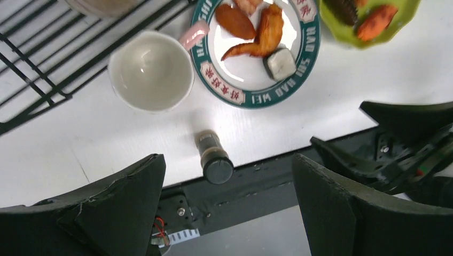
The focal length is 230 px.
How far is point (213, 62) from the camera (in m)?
0.344
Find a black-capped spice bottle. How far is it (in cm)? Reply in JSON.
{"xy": [217, 166], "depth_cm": 29.5}
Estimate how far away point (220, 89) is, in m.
0.350
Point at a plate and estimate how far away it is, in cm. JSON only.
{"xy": [235, 78], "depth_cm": 36.1}
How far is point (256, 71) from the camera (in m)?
0.365
